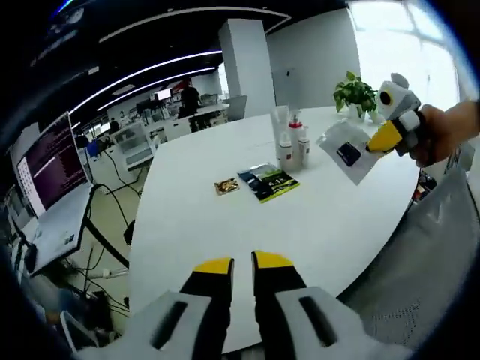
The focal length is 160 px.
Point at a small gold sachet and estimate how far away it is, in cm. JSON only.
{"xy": [226, 185], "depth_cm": 43.6}
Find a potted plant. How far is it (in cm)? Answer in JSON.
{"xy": [355, 91], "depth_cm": 72.7}
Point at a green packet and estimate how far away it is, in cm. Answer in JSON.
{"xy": [270, 182], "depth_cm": 41.0}
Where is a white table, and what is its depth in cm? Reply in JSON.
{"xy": [225, 225], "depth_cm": 31.6}
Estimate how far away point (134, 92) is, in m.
3.888
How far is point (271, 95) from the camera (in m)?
2.858
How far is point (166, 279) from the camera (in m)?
0.217
